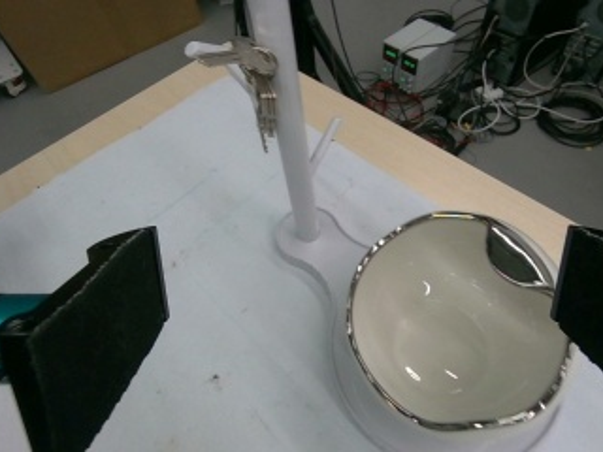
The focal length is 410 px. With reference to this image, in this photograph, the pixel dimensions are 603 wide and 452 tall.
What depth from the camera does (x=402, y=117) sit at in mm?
1418

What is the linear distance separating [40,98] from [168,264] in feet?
5.620

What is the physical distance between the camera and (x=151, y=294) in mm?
86

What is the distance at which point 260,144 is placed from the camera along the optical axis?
46.2cm

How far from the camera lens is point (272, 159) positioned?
1.467 feet

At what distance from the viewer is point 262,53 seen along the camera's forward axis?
0.700ft

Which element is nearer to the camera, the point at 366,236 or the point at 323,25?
the point at 366,236

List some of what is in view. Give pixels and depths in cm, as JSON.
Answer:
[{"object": "white bowl", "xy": [443, 328], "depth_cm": 30.0}, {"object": "upright white post", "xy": [293, 123], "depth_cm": 25.5}]

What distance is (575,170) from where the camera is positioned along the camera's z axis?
4.035 feet

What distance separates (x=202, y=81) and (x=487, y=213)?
16.36 inches

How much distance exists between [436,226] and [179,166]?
0.301 m

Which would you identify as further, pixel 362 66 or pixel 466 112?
pixel 362 66

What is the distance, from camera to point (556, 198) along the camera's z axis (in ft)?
3.878

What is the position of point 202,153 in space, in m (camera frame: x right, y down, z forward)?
(-0.111, -0.082, 0.464)

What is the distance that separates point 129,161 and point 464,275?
1.240 feet

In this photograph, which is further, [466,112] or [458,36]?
[458,36]

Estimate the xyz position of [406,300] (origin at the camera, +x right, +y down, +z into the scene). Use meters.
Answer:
(0.077, 0.055, 0.300)

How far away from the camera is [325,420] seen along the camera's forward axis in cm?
29.1
